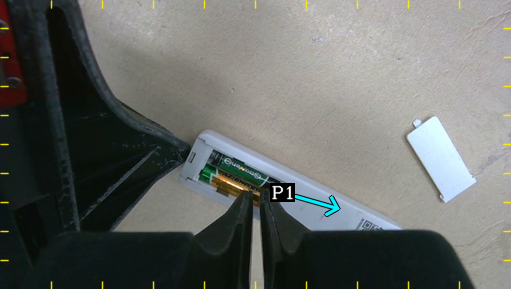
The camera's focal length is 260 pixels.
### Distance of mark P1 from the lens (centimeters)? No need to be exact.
About 16 centimeters

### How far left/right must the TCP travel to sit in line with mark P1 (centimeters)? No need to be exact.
Right: 5 centimeters

